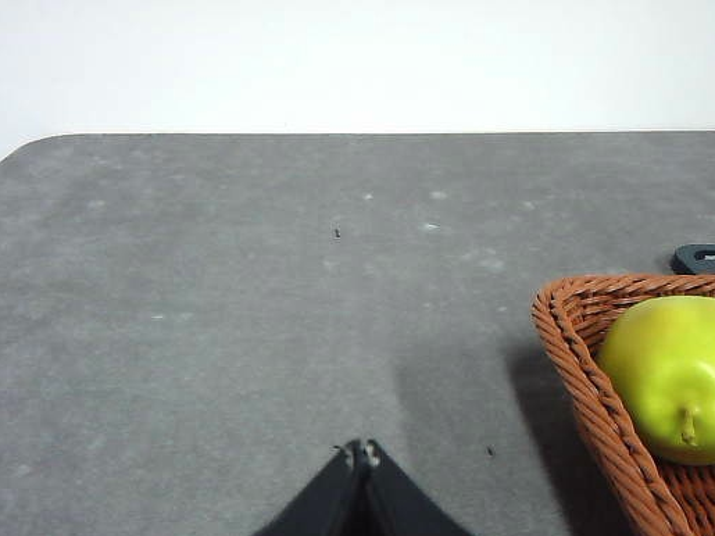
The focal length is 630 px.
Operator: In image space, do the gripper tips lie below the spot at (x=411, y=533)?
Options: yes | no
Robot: no
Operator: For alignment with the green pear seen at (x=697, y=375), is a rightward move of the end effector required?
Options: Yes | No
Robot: Yes
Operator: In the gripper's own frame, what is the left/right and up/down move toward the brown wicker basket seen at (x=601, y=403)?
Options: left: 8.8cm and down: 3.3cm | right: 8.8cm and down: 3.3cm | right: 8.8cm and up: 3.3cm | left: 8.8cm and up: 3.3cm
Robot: right: 8.8cm and down: 3.3cm
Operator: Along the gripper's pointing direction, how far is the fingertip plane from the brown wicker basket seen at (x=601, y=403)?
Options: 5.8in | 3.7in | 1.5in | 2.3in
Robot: 3.7in
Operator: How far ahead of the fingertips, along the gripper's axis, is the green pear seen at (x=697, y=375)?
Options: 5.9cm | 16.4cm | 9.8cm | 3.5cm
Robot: 9.8cm
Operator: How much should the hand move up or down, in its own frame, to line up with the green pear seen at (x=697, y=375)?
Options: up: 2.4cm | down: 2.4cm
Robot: down: 2.4cm
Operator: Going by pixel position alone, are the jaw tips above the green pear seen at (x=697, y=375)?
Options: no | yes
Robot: no
